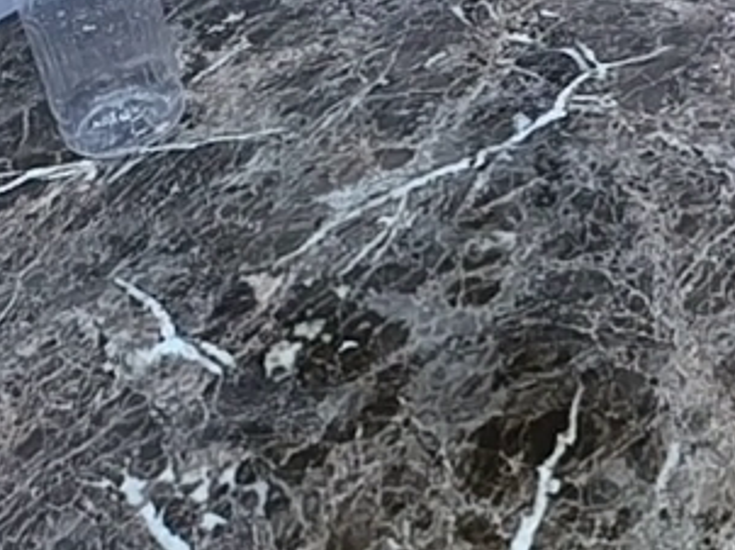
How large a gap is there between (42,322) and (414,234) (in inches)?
5.77

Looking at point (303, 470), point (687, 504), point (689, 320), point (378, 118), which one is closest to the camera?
point (687, 504)

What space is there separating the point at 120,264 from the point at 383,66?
0.539ft

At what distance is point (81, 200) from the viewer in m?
0.355

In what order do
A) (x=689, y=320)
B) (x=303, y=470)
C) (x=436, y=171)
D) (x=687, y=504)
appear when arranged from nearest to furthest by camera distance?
(x=687, y=504)
(x=303, y=470)
(x=689, y=320)
(x=436, y=171)

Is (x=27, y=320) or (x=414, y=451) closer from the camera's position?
(x=414, y=451)

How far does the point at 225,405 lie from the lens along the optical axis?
0.879 ft

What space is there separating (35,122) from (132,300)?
160 millimetres

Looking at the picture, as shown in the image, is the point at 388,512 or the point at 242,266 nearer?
the point at 388,512

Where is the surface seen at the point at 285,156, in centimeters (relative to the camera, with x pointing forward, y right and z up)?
(35.9, -3.5, 5.1)

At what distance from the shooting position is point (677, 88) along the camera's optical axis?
1.200ft

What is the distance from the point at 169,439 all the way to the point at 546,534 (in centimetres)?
12.2

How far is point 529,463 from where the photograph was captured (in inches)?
9.41

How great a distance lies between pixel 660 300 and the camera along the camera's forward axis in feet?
0.908

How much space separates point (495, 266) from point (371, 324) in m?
0.050

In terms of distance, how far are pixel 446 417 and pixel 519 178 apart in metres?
0.118

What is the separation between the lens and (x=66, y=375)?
0.284 meters

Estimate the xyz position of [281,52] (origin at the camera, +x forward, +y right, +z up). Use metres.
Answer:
(0.425, -0.045, 0.116)

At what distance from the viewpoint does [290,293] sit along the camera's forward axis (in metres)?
0.300

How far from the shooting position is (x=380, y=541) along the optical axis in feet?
0.746

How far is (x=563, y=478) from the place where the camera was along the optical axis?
9.23 inches

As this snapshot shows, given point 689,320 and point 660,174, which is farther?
point 660,174

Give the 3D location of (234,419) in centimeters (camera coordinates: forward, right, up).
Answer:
(26.3, -4.3, -4.6)
